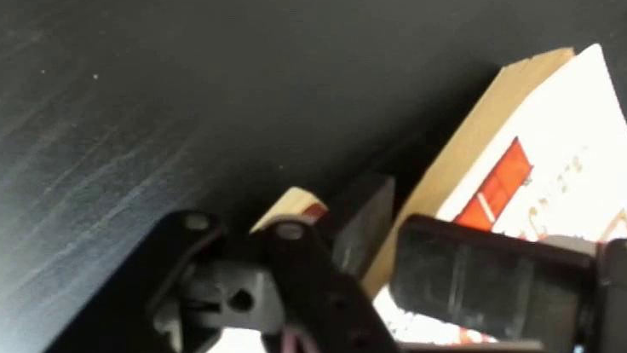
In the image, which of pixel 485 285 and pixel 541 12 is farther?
pixel 541 12

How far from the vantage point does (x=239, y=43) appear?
196 mm

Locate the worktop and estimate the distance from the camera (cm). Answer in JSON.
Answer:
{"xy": [87, 45], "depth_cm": 17.9}

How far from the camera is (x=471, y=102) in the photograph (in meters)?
0.23

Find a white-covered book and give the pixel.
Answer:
(568, 172)

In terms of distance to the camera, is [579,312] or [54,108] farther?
[54,108]

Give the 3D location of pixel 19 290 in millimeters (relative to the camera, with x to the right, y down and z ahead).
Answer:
(-86, 33, 178)

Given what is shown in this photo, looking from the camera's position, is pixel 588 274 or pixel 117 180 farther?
pixel 117 180

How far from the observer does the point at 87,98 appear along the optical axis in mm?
180

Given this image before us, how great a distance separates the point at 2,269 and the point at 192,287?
0.308 ft

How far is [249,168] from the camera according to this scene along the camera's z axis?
0.20m

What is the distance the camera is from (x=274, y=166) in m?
0.20

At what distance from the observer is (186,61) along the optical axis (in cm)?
19.0

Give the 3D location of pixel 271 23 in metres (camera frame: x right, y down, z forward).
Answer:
(-0.014, -0.050, 0.200)

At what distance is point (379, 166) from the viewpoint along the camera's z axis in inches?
8.60

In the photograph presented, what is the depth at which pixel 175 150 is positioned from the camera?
19.1cm

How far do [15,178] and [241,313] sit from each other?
0.10 m

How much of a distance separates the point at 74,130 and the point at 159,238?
0.249ft

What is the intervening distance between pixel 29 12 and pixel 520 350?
154mm
